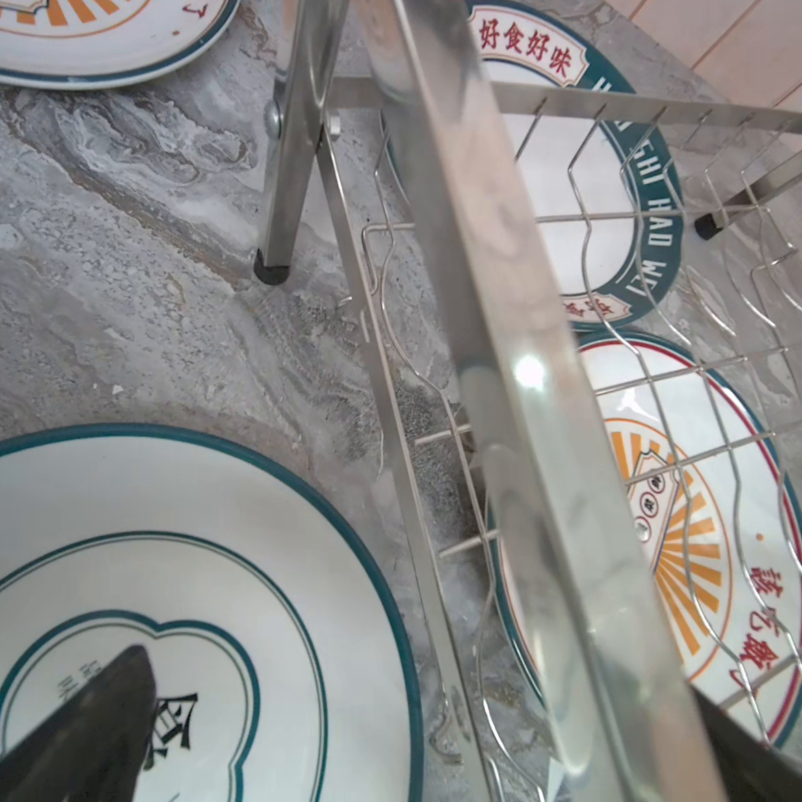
Measuring sideways from the green-rimmed plate at <94, 549>, which edge of the frame, right or left, could a ruler reach only in the longest distance?
=> right
Which vertical rule-of-thirds line is the green-rimmed plate at <94, 549> nearer to: right or left?
=> left
If you faced the camera, which of your ears, left or right, would be farther from the sunburst plate at <768, 521>?
=> right
